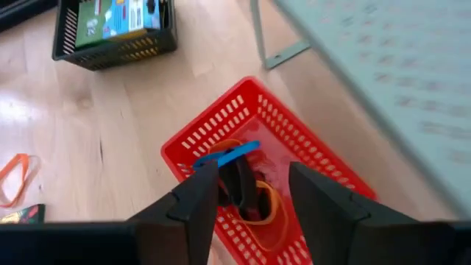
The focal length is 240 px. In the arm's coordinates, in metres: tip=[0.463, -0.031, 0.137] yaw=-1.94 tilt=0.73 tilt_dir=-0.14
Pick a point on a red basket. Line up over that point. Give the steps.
Red basket: at (247, 116)
Going straight down, the gripper lands at: (271, 194)
Offset right in the image: about -0.024 m
Offset up in the image: about 0.086 m
Image right, in the arm's axes = (cos(yaw), sin(yaw)) = (cos(-1.94), sin(-1.94)) = (-0.361, -0.933)
Image up, in the arm's axes = (-sin(yaw), cos(yaw)) = (0.933, -0.361)
Move = offset right * image right + offset up * image up = -0.024 * (-0.361, -0.933) + 0.086 * (0.933, -0.361) = (0.089, -0.009) m
Goal = tip + move = (0.463, -0.031) + (0.089, -0.009) = (0.552, -0.040) m
Distance to move = sqrt(0.089^2 + (-0.009)^2) = 0.089 m
Lined up before moving (within 0.02 m)? 0.089 >= 0.02, so no
